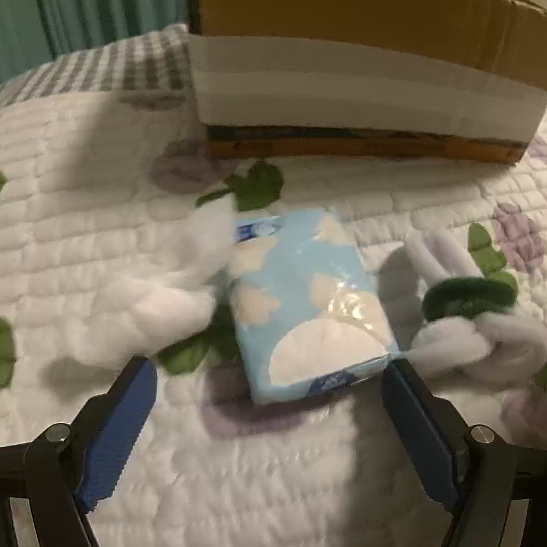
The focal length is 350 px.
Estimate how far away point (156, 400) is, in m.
0.11
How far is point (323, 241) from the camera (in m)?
0.13
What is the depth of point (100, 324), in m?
0.11
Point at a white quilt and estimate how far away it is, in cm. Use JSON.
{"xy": [46, 231], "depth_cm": 14.8}
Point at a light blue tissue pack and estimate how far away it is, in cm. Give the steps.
Pixel: (308, 301)
Opposite edges: (233, 319), (375, 281)
Apparent size = sqrt((375 - 233)^2 + (319 - 281)^2) = 147 px
True size: about 5.2 cm
Depth = focal length * true size / apparent size = 350 * 5.2 / 147 = 12.4 cm
